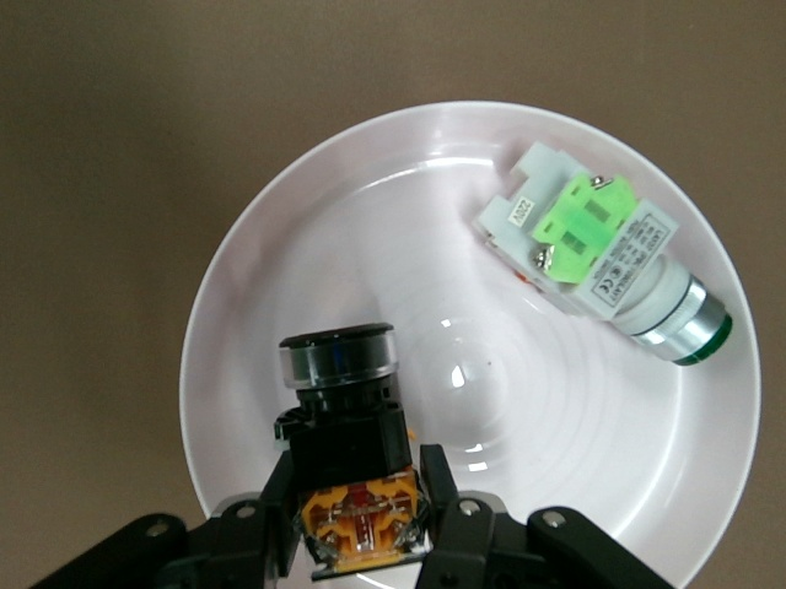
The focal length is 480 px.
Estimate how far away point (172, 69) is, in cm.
16.4
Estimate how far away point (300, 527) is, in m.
0.124
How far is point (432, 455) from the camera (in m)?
0.148
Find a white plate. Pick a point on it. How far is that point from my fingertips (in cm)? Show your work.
Where the fingertips would meet: at (364, 469), depth: about 16.4 cm
White plate: at (549, 411), depth: about 16.7 cm
Forward = object depth - fingertip depth = 16.7 - 16.4 = 0.3 cm
Right of the fingertips: about 6.5 cm
Down from the fingertips: about -1.9 cm
Straight-line distance = sqrt(forward^2 + right^2 + down^2) = sqrt(0.3^2 + 6.5^2 + (-1.9)^2) = 6.8 cm
